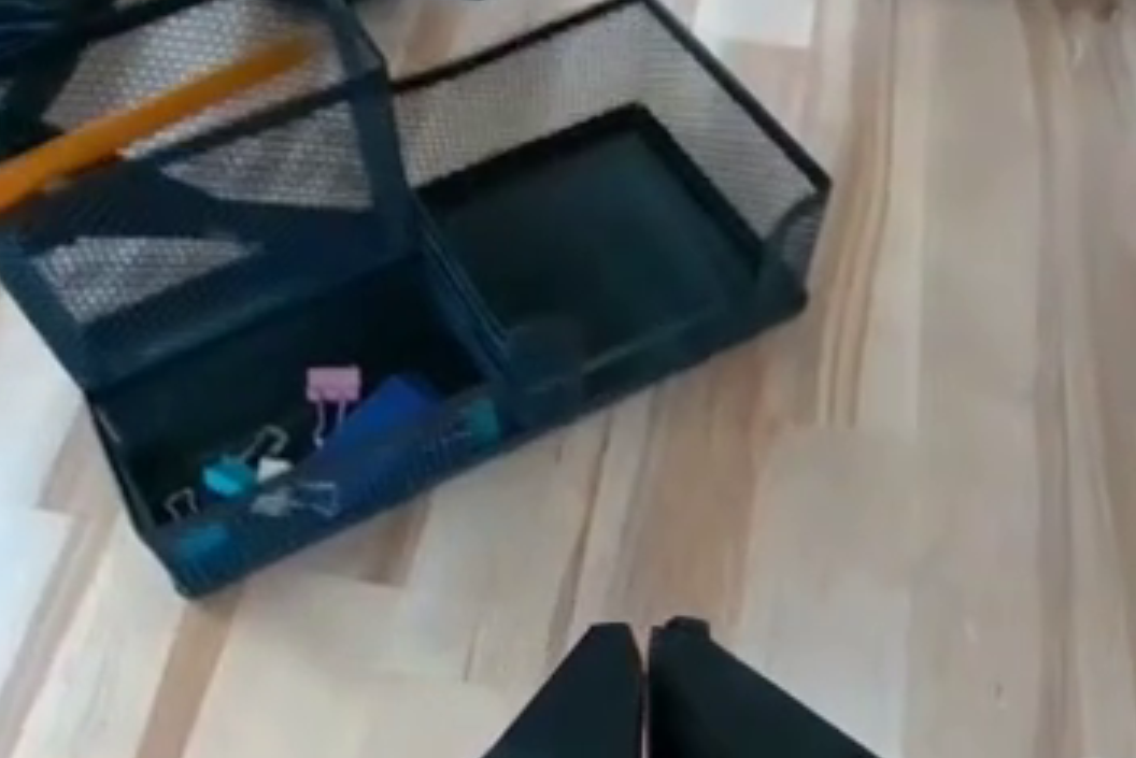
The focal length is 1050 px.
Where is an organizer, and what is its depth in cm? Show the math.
Pixel: (508, 230)
Edge pixels: (52, 343), (696, 45)
Apparent size = sqrt((696 - 52)**2 + (343 - 45)**2) = 710 px
Physical size ~ 21.3 cm
Distance = focal length * physical size / apparent size = 1050 * 21.3 / 710 = 31.5 cm
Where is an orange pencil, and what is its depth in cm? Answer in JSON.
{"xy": [79, 149], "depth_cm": 24.0}
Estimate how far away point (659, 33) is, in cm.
35.2
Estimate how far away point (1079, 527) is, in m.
0.285
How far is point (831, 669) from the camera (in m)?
0.268
